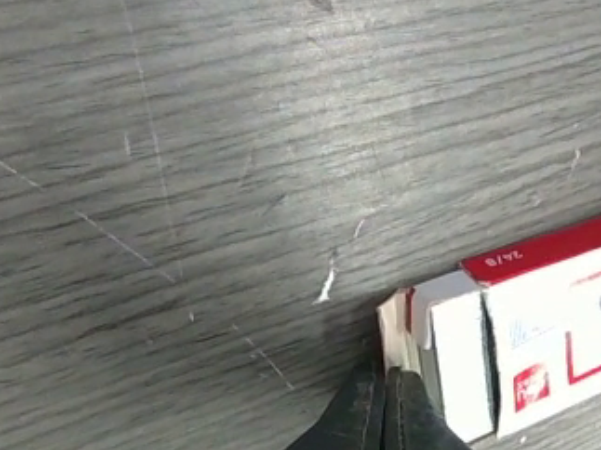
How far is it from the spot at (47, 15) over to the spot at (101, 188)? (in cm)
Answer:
2.6 cm
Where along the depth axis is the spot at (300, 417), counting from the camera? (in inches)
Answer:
5.7 in
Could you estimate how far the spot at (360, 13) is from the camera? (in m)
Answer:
0.125 m
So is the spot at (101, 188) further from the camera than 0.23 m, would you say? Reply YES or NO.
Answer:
NO
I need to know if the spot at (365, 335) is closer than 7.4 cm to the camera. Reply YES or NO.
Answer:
NO
